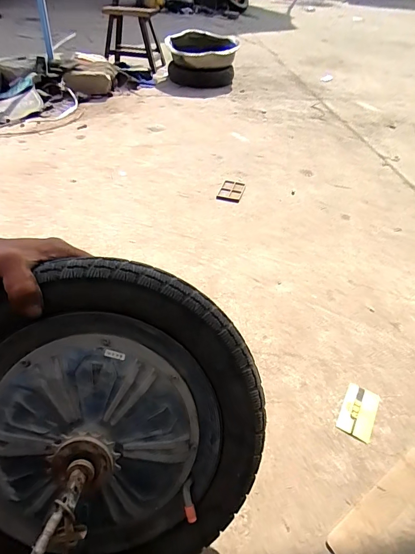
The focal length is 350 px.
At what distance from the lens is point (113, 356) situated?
1.086 feet

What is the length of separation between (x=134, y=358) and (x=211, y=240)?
49.9 centimetres

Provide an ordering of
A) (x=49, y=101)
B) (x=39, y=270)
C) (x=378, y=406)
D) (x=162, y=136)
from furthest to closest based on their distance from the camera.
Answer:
(x=49, y=101) > (x=162, y=136) > (x=378, y=406) > (x=39, y=270)

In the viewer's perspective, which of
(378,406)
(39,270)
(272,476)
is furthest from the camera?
(378,406)

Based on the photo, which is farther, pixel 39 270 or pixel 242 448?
pixel 242 448

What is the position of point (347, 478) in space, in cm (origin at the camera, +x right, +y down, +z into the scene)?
(19.3, 27.7, 47.6)

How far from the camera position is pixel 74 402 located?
0.33 meters

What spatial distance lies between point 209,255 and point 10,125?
2.824ft

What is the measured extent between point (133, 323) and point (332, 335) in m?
0.43

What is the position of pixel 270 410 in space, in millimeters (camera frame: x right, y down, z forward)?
(97, 207, 535)

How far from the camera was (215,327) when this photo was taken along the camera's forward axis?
13.33 inches

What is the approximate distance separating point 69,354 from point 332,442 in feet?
1.32

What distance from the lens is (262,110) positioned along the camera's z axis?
1.32 m

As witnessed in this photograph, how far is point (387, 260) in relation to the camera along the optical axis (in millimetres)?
780

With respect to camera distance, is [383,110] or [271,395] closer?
[271,395]

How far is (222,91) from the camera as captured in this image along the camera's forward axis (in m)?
1.45

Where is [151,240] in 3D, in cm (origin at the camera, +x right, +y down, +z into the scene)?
(-12.8, -8.2, 78.8)

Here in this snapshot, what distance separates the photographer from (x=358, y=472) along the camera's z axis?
48.1 cm

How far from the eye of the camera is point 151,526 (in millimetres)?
368

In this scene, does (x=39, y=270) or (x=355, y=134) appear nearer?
(x=39, y=270)

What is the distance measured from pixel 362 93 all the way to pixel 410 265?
1118 mm

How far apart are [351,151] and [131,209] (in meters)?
0.76

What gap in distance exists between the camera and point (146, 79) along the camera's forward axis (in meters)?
1.46
